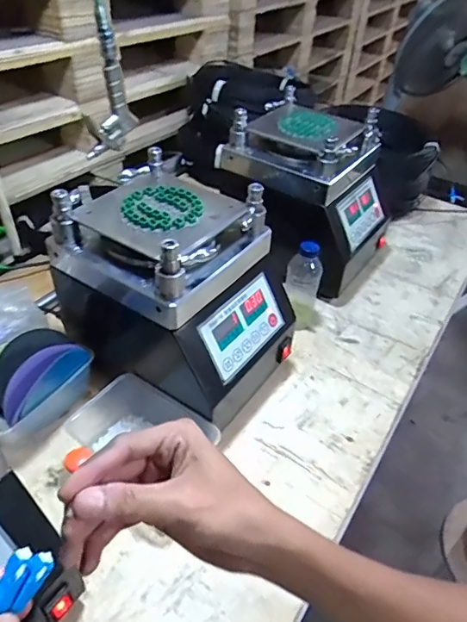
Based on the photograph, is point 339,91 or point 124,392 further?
point 339,91

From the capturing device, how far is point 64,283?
705mm

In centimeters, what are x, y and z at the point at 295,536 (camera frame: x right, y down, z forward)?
(4.1, 14.9, 32.0)

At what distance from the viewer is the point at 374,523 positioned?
1.445 m

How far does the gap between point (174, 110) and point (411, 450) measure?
128.9cm

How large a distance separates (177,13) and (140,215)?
2.929 ft

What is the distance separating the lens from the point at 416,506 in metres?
1.498

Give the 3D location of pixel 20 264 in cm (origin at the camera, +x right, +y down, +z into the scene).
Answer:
(-42.4, -9.2, 96.3)

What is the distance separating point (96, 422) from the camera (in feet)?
2.173

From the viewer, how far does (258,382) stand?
2.429 ft

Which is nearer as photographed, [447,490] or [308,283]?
[308,283]

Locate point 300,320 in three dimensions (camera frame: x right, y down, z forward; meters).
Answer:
(0.121, 0.016, 0.881)

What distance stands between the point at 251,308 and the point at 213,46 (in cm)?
100.0

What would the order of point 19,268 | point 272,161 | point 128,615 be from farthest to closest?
point 19,268 > point 272,161 > point 128,615

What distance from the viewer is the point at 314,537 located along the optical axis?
330 mm

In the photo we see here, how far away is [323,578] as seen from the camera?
1.038 ft

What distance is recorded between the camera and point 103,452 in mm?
296

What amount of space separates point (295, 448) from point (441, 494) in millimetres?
1128

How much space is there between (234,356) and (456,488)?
1.310m

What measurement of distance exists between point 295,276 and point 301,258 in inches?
1.69

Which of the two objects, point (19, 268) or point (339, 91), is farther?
point (339, 91)

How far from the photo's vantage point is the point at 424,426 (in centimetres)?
169.4

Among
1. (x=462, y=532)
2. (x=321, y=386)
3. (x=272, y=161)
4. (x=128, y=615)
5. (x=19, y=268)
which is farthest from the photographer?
(x=462, y=532)
